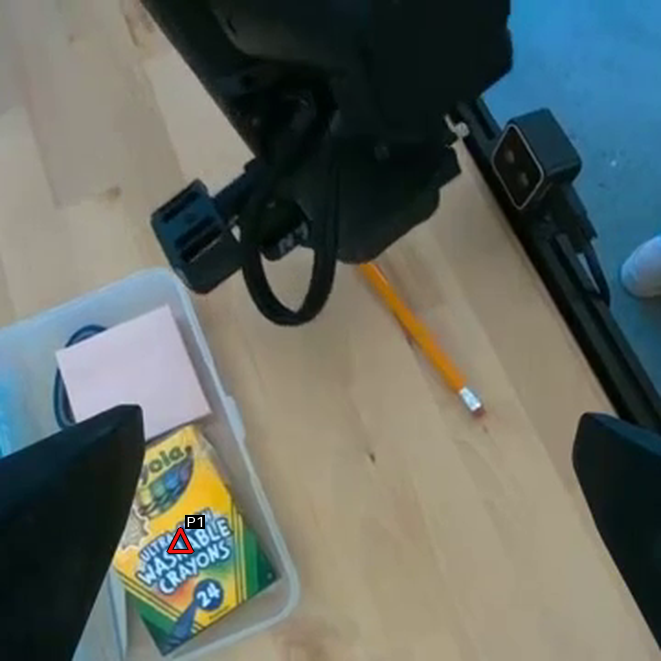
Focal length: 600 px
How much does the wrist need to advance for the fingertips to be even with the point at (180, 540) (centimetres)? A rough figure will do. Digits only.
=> 16
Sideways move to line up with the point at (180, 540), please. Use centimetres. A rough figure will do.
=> 8 to the left
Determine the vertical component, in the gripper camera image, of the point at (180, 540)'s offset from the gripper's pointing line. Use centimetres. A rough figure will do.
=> 15 down
